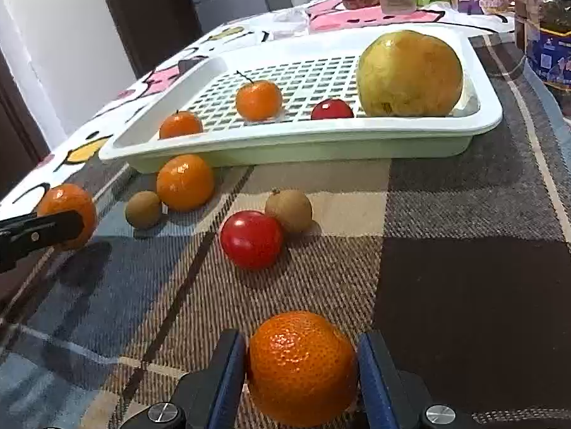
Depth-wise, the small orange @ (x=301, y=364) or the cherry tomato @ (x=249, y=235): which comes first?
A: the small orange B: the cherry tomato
A: the small orange
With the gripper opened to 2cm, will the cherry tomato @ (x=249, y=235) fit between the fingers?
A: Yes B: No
B: No
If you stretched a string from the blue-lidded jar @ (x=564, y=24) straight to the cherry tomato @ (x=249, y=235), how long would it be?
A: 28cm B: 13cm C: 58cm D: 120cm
A: 28cm
